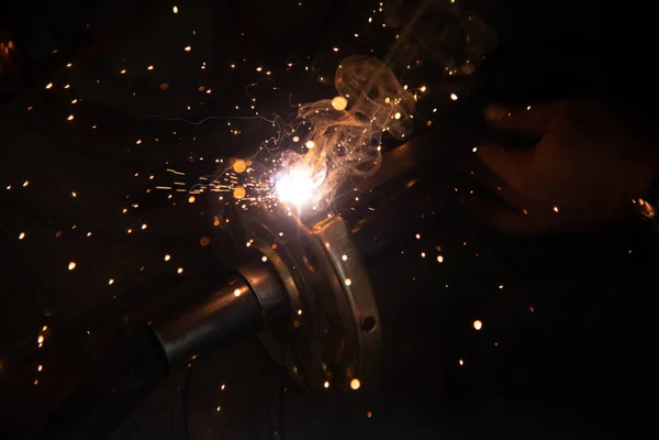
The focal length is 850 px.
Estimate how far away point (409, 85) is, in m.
0.791
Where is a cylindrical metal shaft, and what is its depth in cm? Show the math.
Position in the image: (219, 318)
Endpoints: (164, 349), (278, 284)
Span in the image = sqrt((278 - 164)^2 + (349 - 284)^2) = 131 px
True span ≈ 10.6 cm
Distance from the camera = focal length * true span / span in the image = 850 * 10.6 / 131 = 68.8 cm
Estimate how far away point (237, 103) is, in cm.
89.8
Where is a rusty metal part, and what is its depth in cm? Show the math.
Position in the image: (313, 296)
Endpoints: (263, 206), (359, 386)
Span in the image = sqrt((359 - 263)^2 + (386 - 206)^2) = 204 px
True span ≈ 16.8 cm
Distance from the camera = focal length * true span / span in the image = 850 * 16.8 / 204 = 70.0 cm
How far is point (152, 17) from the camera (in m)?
0.901
